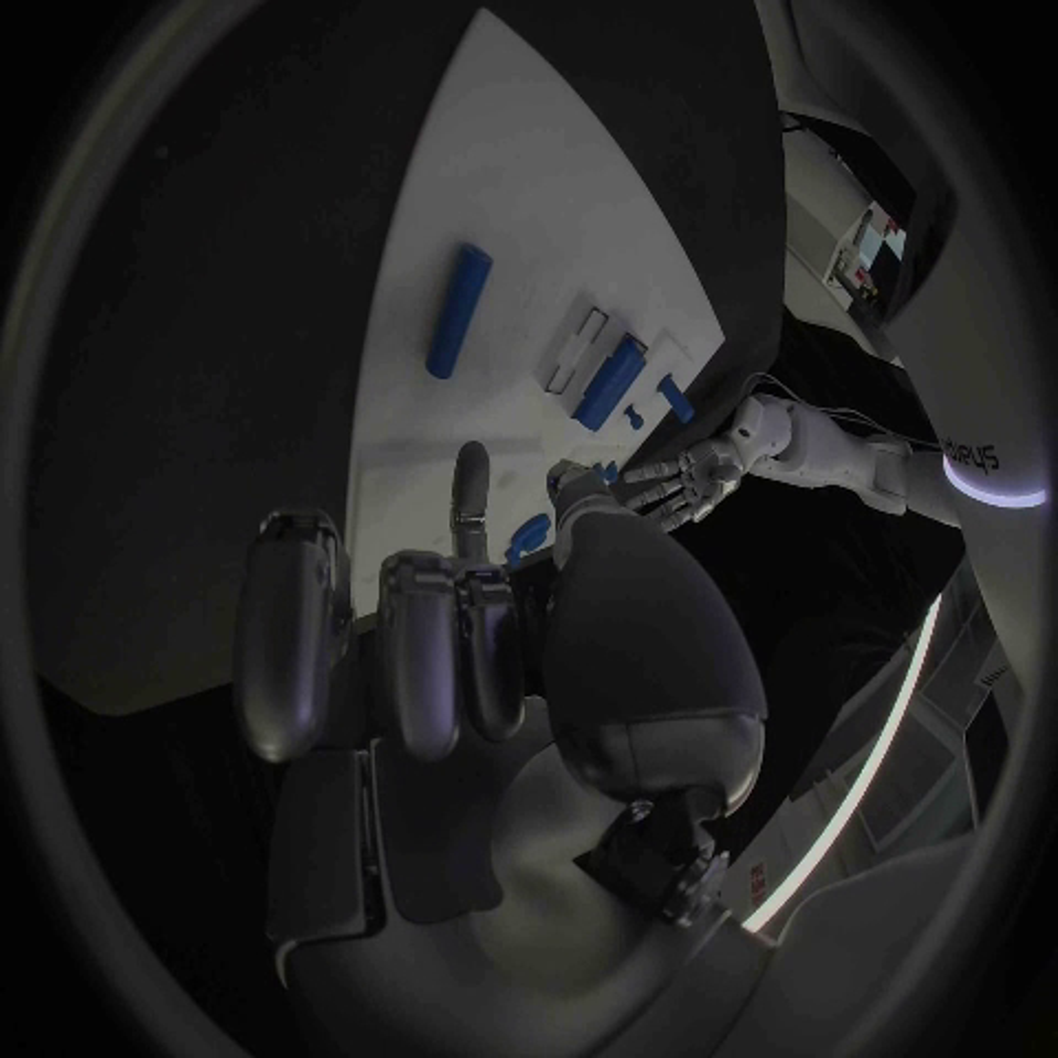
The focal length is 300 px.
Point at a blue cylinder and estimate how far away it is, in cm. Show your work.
Location: (472, 265)
Opposite edges: (438, 378), (478, 249)
Apparent span = √((478 − 438)² + (378 − 249)²) = 135 px
Real span ≈ 4.9 cm
Distance from the camera = focal length × real span / apparent span = 300 × 4.9 / 135 = 10.9 cm
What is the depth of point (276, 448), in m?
0.120
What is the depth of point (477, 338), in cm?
14.5
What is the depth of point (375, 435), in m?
0.152
